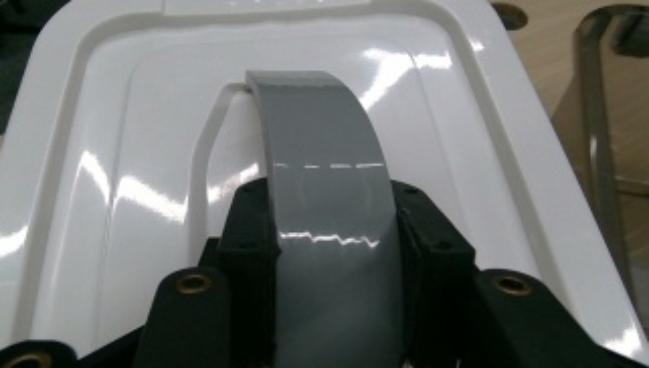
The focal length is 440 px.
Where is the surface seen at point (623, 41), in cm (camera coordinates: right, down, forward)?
(18.6, -8.9, 29.0)

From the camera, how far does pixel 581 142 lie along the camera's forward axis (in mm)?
225

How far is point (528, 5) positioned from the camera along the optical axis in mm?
502

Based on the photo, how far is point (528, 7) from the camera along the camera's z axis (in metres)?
0.499

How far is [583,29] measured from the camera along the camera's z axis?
0.267m

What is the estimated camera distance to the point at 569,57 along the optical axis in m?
0.452

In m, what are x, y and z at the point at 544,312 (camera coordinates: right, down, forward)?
(0.032, 0.019, 0.066)

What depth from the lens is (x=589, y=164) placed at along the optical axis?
21.3 cm

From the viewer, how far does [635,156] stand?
382mm

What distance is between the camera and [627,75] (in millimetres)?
319

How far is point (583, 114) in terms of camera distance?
23.0 cm

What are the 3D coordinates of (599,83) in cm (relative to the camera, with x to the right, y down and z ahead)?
(14.2, -5.2, 24.0)
